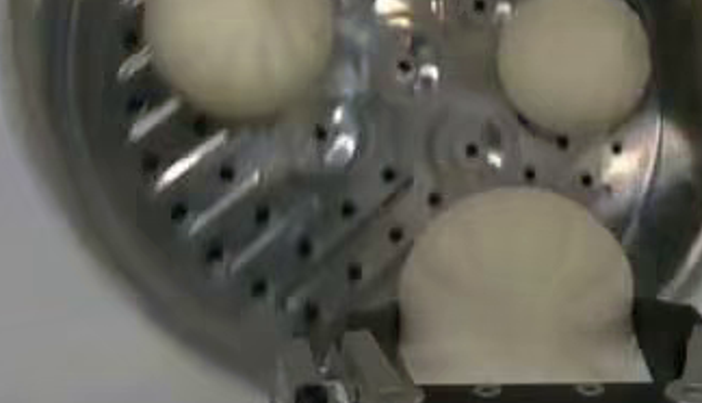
Input: how far apart point column 323, row 310 and point column 534, row 96
[A] 2.4 in
[B] 5.3 in
Output: [B] 5.3 in
Input: Find the distance between point column 319, row 59 and the camera.
[A] 4.8 in
[B] 19.1 in
[C] 12.0 in
[D] 7.6 in
Output: [C] 12.0 in
Input: How far does the camera sit from point column 198, row 371?
[A] 17.9 in
[B] 84.0 in
[C] 38.8 in
[D] 181.8 in
Output: [A] 17.9 in
Input: How much distance separates the camera from point column 252, row 115?
[A] 27.0 in
[B] 12.3 in
Output: [B] 12.3 in
Input: Could you tell me how far apart point column 198, row 371 and point column 217, row 59 really are?
[A] 17.2 in
[B] 9.1 in
Output: [B] 9.1 in
Input: From the camera, how far is point column 213, row 313?
[A] 12.3 in
[B] 6.1 in
[C] 3.0 in
[D] 25.0 in
Output: [A] 12.3 in
